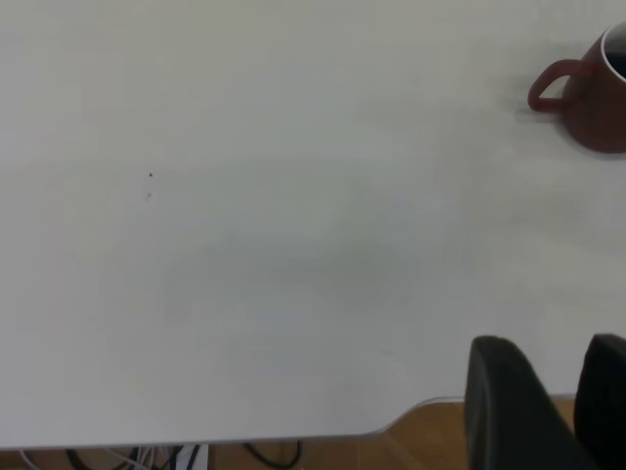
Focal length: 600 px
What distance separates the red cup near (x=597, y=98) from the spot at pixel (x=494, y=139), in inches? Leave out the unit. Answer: 3.7
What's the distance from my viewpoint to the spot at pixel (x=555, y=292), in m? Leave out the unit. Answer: 0.501
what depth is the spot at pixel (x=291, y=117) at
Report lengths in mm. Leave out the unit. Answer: 582
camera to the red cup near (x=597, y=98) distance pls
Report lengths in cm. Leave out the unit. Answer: 51.1
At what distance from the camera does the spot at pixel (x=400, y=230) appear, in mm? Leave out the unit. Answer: 528
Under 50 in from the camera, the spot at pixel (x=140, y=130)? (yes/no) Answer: yes
